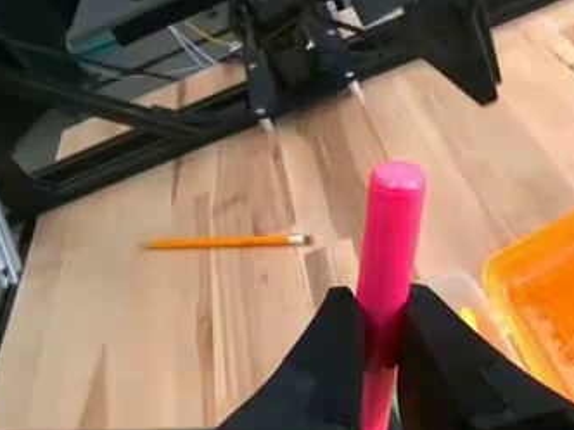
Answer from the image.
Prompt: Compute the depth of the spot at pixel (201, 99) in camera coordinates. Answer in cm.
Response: Approximately 74.6 centimeters.

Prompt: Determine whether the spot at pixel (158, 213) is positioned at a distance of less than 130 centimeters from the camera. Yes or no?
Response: Yes.

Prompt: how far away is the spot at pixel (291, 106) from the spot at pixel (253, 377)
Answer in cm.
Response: Approximately 32.4 centimeters.

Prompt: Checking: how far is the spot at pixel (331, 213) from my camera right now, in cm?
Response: Approximately 50.6 centimeters.

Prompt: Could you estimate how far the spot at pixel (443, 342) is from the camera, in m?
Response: Approximately 0.076 meters.

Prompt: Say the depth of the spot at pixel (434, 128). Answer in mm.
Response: Approximately 531 millimeters.

